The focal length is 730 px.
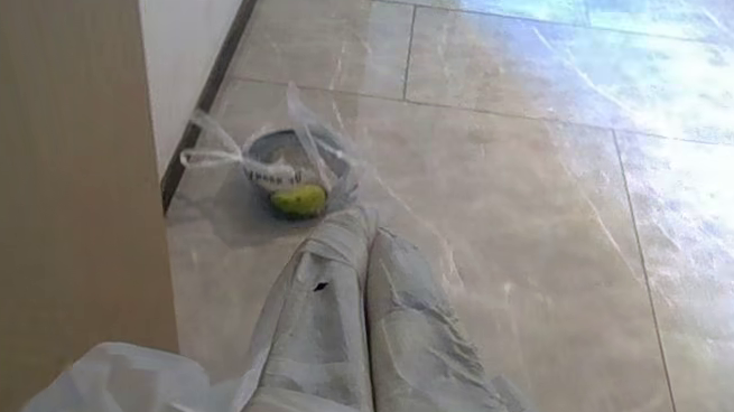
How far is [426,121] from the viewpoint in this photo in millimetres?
1420

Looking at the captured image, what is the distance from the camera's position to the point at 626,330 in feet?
3.535

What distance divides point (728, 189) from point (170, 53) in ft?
3.254

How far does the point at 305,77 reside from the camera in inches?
59.09

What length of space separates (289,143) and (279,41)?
501mm

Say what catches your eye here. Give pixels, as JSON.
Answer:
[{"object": "thin clear-white bag", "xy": [289, 148]}]

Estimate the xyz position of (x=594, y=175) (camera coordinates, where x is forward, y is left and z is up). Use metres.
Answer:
(1.348, -0.397, 0.050)

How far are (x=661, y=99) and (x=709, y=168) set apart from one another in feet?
0.729

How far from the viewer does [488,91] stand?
152.2 cm

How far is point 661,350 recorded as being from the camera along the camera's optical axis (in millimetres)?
1056

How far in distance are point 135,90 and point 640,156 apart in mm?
1128

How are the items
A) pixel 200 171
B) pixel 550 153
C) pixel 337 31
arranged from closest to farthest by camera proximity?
1. pixel 200 171
2. pixel 550 153
3. pixel 337 31

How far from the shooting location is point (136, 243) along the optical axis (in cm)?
53.5

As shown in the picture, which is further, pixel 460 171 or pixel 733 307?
pixel 460 171

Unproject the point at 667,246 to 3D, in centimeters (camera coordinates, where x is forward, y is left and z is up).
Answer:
(122.9, -48.0, -7.0)

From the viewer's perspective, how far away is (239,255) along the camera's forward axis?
3.604ft

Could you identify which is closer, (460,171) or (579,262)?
(579,262)

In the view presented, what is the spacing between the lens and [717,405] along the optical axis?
99.3 centimetres
